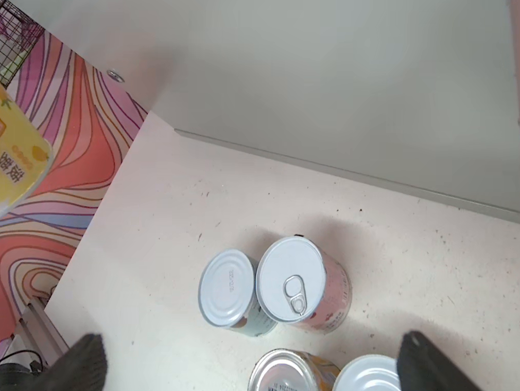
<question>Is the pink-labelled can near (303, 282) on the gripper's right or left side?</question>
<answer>right</answer>
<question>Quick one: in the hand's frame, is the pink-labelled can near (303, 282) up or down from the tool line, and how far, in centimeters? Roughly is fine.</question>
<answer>15 down</answer>
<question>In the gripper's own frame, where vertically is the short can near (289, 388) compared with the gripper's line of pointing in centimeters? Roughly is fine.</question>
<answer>19 down</answer>
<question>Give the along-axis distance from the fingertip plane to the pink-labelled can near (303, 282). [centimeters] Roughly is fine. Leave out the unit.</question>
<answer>17</answer>
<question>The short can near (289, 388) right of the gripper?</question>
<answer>yes</answer>
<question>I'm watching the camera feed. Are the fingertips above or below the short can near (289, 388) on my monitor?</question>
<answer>above</answer>
